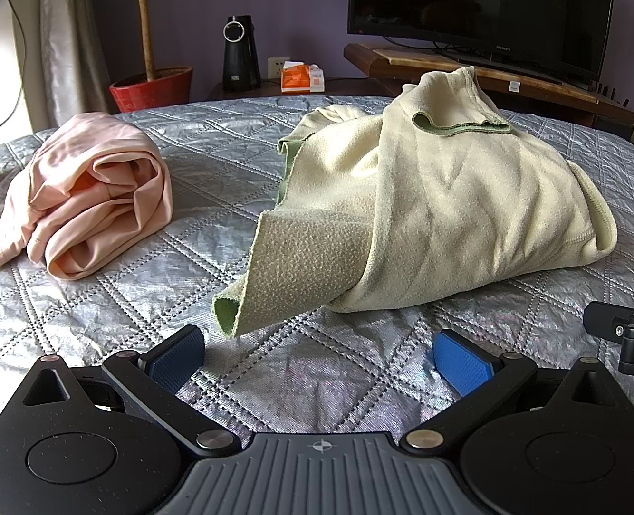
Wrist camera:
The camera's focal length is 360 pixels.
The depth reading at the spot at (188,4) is 35 inches.
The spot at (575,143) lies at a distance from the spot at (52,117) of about 47 inches.
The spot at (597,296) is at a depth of 6 inches.
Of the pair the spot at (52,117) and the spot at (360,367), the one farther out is the spot at (52,117).
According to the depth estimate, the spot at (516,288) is 6 inches from the camera.
